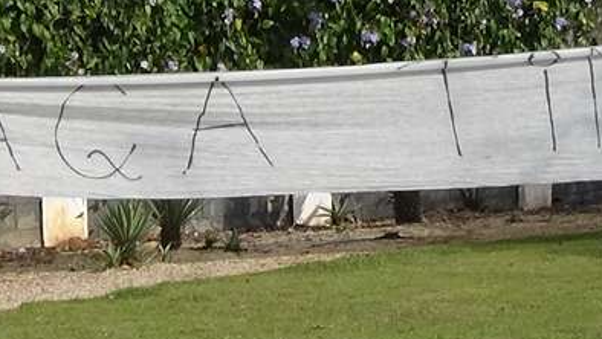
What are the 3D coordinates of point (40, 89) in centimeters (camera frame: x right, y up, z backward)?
(-153, 47, -1167)

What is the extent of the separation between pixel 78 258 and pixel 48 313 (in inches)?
93.1

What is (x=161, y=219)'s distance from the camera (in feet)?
41.9

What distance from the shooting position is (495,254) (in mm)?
11880

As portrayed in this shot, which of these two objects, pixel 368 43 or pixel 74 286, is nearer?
pixel 74 286

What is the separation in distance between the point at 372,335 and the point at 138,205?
3456 millimetres

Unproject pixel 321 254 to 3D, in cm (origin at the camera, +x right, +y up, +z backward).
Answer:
(13, -53, -1234)

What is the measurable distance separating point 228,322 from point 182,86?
2664mm

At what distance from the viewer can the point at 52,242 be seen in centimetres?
1314

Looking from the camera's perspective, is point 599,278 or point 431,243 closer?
point 599,278

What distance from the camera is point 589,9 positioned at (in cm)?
1478

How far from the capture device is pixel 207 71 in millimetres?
12767

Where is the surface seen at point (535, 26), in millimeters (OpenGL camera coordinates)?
(1719, 1047, -14410)

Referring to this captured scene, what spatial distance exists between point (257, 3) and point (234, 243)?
5.25ft

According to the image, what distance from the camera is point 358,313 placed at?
9.79m

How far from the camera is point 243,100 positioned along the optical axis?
12.2m

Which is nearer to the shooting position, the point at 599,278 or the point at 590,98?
the point at 599,278

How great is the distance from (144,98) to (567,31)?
13.3ft

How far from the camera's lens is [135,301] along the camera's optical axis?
10465mm

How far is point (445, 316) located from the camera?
958 centimetres

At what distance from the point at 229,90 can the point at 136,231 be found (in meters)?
1.03
